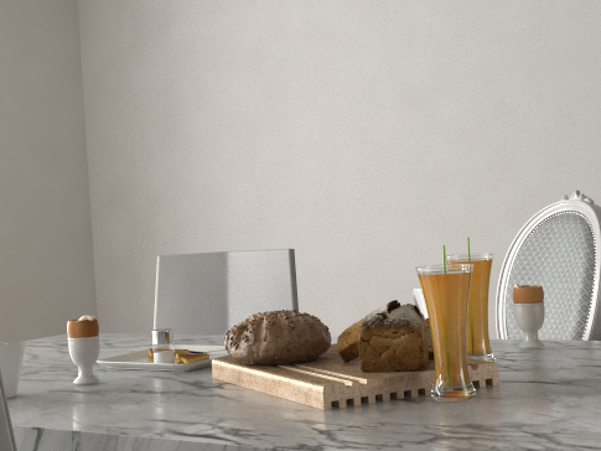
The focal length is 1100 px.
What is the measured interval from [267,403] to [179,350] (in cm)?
51

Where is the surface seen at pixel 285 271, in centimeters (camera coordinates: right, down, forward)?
(-4, 11, 265)

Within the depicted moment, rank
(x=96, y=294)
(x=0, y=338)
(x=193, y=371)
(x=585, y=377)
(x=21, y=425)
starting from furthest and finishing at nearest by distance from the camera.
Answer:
(x=96, y=294) > (x=0, y=338) > (x=193, y=371) > (x=585, y=377) > (x=21, y=425)

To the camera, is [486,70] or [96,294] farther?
[96,294]

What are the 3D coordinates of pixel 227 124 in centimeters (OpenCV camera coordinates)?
(-34, -46, 501)

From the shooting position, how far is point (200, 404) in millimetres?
1448

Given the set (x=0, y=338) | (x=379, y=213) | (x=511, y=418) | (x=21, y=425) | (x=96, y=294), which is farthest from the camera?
(x=96, y=294)

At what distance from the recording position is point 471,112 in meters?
4.36

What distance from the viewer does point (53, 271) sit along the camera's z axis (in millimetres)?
5271

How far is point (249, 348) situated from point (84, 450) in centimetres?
32

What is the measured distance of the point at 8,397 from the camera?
1.59 m

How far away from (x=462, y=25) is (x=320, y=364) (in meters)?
3.05

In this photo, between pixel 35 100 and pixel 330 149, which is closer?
pixel 330 149

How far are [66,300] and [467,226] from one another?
6.78 feet

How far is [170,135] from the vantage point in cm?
520

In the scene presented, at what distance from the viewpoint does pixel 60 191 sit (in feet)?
17.5

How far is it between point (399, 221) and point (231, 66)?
1.10m

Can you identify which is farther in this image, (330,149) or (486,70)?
(330,149)

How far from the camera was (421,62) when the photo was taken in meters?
4.46

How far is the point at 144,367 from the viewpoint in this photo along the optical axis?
5.91ft

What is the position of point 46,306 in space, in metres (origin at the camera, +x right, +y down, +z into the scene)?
(-1.22, 0.39, 5.22)

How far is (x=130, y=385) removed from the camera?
165 centimetres

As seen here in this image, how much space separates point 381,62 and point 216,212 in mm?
1074
